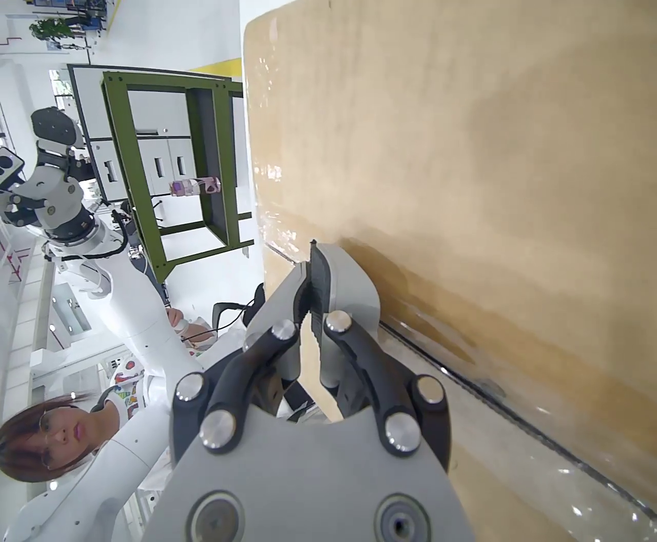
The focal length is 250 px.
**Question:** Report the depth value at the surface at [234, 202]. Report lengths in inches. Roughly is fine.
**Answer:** 41

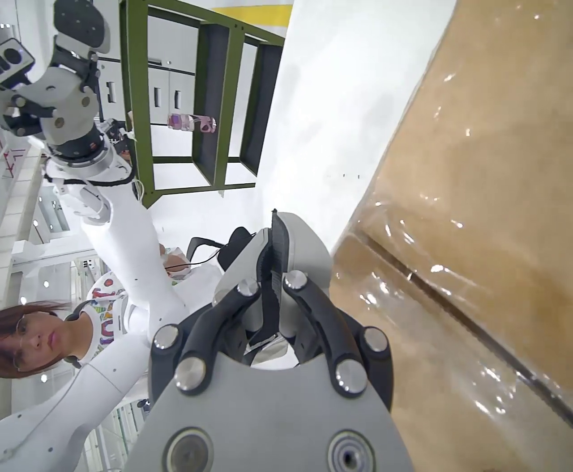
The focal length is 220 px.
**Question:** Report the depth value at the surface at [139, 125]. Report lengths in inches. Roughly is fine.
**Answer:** 27

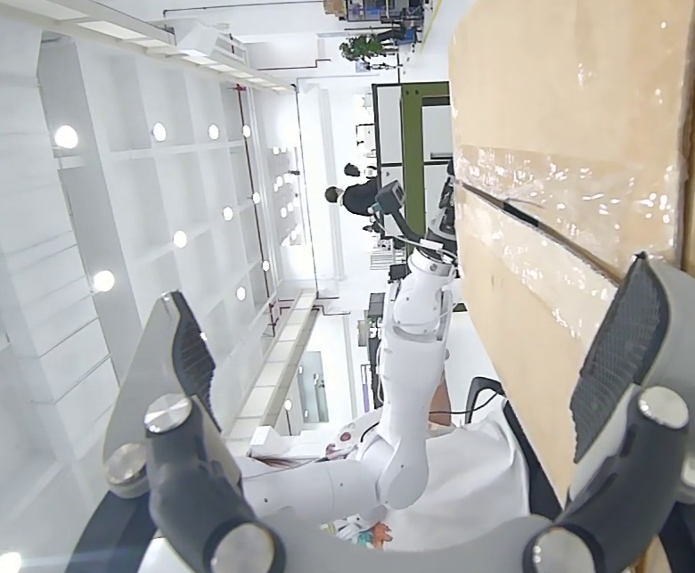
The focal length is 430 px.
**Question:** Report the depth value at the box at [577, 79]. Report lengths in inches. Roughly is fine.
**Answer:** 5

